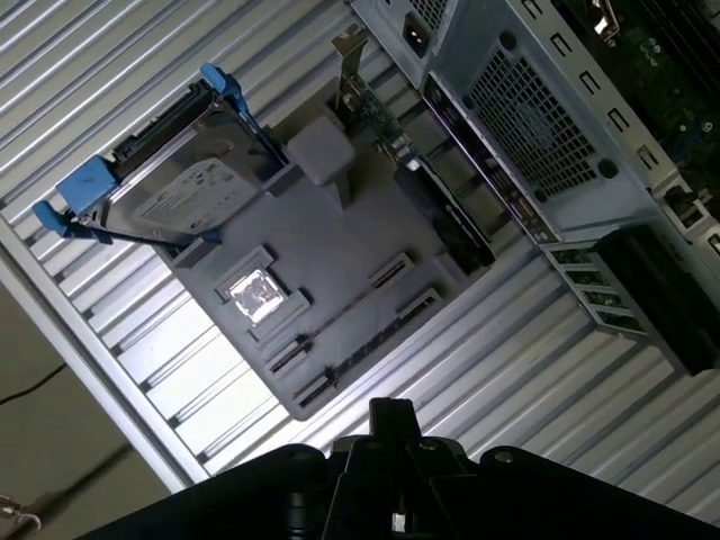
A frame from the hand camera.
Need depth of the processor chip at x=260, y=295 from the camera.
About 360 millimeters.
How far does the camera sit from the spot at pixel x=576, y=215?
About 281 millimeters.
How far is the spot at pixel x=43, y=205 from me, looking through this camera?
About 212 millimeters.
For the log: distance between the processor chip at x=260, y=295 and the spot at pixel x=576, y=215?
About 238 millimeters.
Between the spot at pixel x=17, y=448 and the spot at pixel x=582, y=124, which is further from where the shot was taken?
The spot at pixel x=17, y=448.
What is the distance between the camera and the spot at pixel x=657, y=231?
About 222 millimeters.
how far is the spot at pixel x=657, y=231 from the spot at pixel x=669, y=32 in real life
About 245 millimeters.
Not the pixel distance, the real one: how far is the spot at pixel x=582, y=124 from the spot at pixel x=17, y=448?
About 1540 millimeters.
